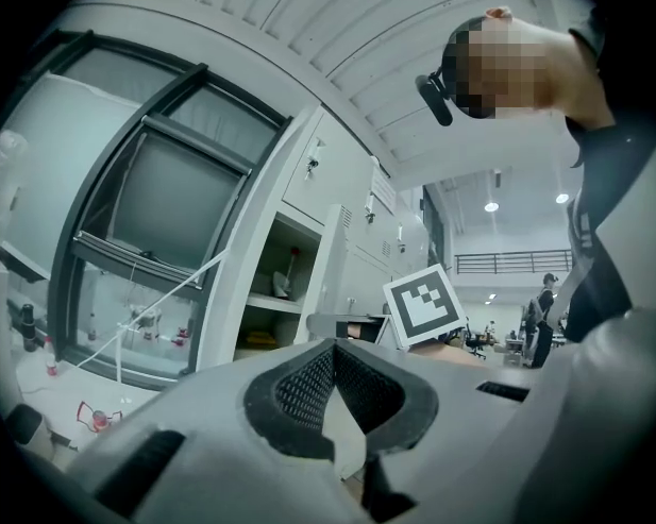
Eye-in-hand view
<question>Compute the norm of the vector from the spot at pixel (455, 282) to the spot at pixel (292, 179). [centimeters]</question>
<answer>Approximately 568.0 centimeters.</answer>
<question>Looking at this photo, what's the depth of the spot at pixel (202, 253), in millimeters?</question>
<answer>Roughly 838 millimeters.</answer>
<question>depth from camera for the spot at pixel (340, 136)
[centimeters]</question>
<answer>Somewhere near 51.8 centimeters.</answer>
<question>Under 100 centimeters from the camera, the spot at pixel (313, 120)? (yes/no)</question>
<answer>yes</answer>
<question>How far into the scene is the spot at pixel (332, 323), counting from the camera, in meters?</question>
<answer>The spot at pixel (332, 323) sits about 0.186 meters away.</answer>
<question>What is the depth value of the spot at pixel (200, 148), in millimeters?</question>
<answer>Around 744 millimeters.</answer>
